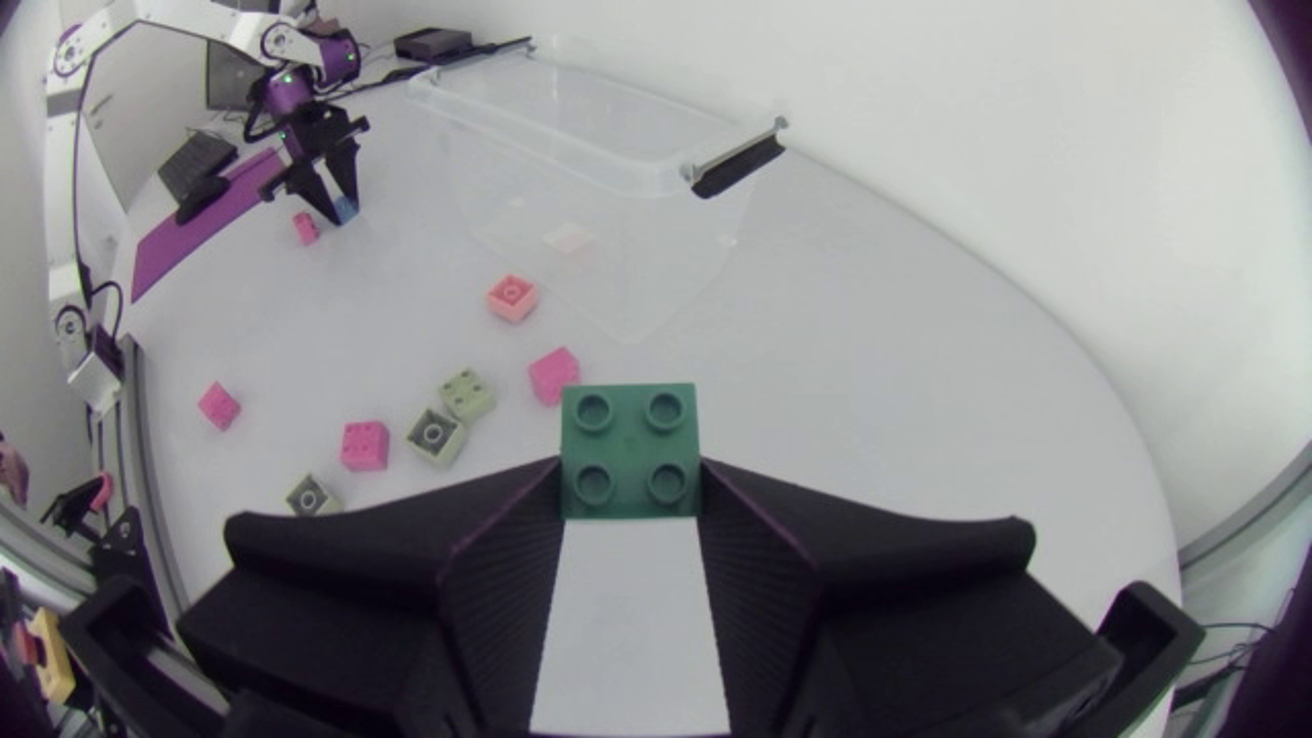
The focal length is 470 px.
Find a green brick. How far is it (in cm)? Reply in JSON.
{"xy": [630, 452], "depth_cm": 10.1}
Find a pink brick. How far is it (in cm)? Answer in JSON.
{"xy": [554, 372], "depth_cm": 32.0}
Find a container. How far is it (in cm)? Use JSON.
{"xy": [581, 152], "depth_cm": 23.3}
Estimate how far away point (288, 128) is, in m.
0.360
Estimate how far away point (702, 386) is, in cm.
35.6
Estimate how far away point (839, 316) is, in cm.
41.1
